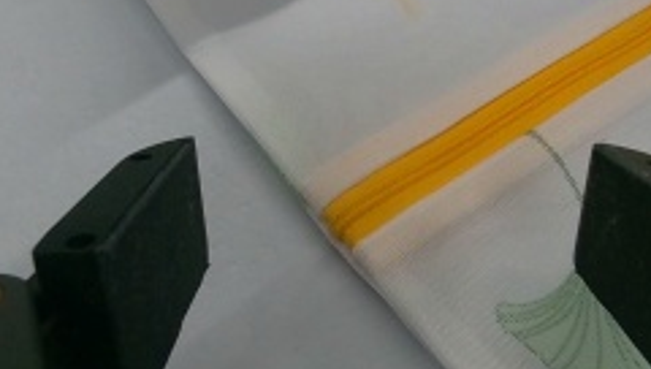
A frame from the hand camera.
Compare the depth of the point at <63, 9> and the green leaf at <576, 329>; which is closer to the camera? the green leaf at <576, 329>
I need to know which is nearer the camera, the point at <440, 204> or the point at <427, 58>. the point at <440, 204>
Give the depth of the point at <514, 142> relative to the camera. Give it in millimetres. 151 millimeters
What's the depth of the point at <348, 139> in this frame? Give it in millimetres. 157 millimeters
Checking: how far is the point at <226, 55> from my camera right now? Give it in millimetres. 170 millimeters
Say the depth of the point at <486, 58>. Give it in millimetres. 164 millimeters
